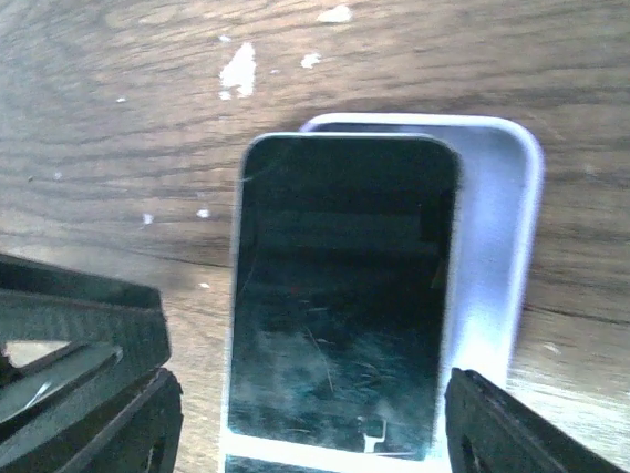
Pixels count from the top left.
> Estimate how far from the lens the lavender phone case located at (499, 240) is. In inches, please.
5.0 in
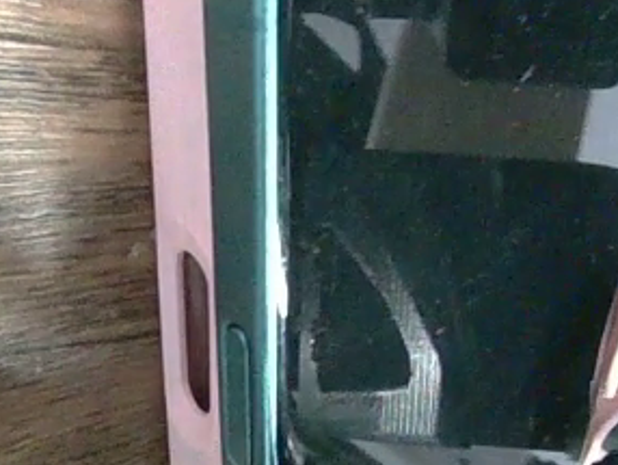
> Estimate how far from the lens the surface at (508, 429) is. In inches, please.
4.4 in
